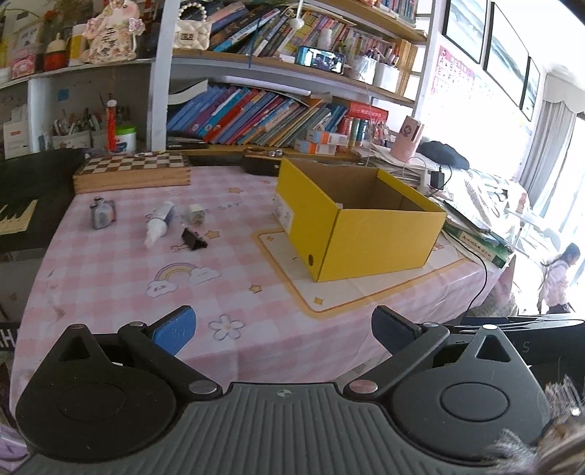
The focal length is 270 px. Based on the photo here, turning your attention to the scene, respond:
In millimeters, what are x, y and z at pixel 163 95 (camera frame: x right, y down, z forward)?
(-298, -371, 566)

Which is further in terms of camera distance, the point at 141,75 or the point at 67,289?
the point at 141,75

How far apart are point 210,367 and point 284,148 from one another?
0.760m

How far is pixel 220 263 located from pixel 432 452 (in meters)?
0.364

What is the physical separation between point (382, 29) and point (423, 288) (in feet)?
3.192

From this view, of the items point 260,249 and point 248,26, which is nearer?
point 260,249

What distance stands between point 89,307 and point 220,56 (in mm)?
658

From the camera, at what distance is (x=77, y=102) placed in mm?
642

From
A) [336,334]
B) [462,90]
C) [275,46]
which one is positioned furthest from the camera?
[462,90]

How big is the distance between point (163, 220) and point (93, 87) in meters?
0.717

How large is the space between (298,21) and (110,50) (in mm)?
494

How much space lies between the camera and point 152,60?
52.9 centimetres

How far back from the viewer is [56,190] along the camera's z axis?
0.414 meters

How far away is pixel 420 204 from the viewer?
1.504ft

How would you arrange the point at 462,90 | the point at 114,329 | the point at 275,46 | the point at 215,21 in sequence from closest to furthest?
the point at 114,329, the point at 215,21, the point at 275,46, the point at 462,90

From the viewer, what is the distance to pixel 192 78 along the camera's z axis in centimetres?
75.9

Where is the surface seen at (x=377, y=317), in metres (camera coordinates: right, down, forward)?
(0.047, 0.037, 0.128)

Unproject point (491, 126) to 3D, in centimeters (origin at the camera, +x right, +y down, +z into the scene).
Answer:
(173.7, -96.8, 162.2)

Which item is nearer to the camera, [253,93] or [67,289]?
[67,289]

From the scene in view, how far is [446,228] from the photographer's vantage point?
1.990 feet

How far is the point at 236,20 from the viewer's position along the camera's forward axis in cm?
57.3

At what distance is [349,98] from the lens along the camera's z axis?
3.403 feet

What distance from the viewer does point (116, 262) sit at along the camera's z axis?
0.335 m
